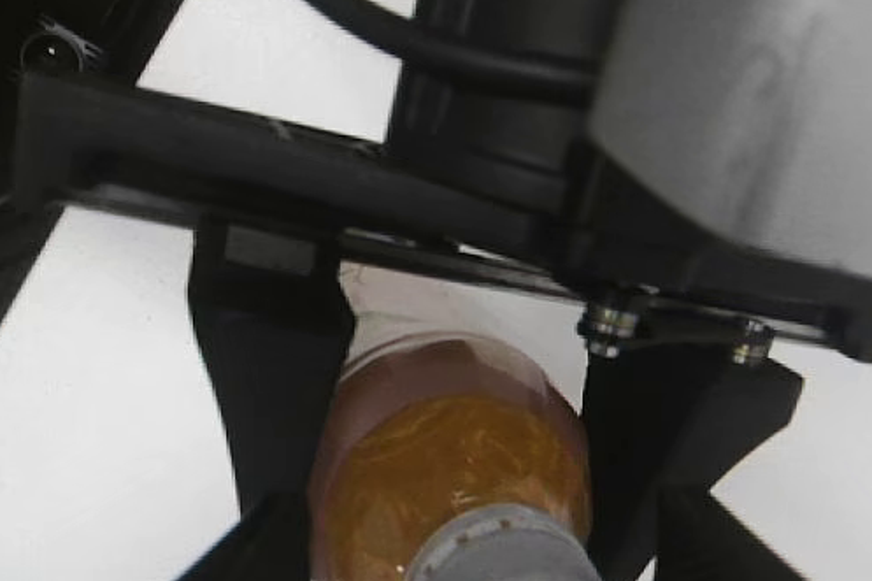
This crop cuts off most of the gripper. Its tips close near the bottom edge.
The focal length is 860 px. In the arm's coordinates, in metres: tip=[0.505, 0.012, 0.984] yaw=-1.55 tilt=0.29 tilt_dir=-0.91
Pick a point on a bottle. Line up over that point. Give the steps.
Bottle: pixel (451, 478)
Where the gripper would land: (489, 557)
Gap right in the picture ~ 0.000 m
Gap up in the picture ~ 0.003 m
Picture right, in the arm's axes = (cos(yaw), sin(yaw)) = (cos(-1.55), sin(-1.55)) = (0.021, -1.000)
Picture up, in the arm's axes = (-sin(yaw), cos(yaw)) = (1.000, 0.021)
Move = gap right * picture right + gap up * picture up = 0.000 * (0.021, -1.000) + 0.003 * (1.000, 0.021) = (0.003, 0.000) m
Goal = tip + move = (0.505, 0.012) + (0.003, 0.000) = (0.508, 0.012) m
Distance to move = sqrt(0.003**2 + 0.000**2) = 0.003 m
Lined up before the move (within 0.02 m)? 0.003 < 0.02, so yes
